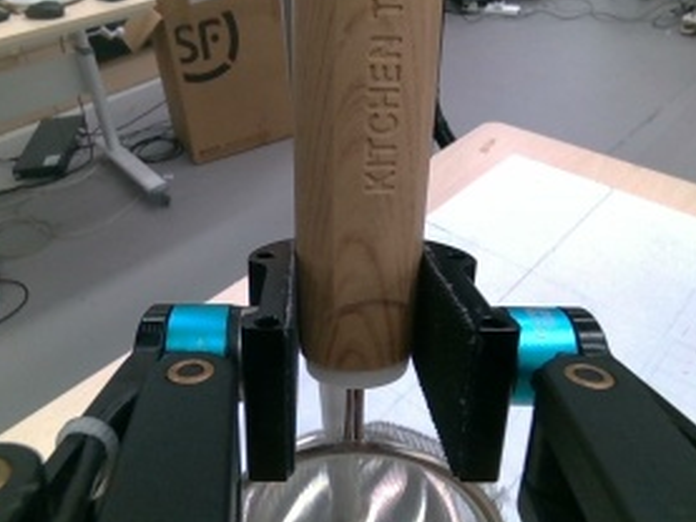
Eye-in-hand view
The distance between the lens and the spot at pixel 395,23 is 8 cm.
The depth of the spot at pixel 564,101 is 230 cm.
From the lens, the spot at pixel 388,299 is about 9 cm away.
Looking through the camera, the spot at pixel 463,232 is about 60 cm away.
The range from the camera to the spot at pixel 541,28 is 301 cm.
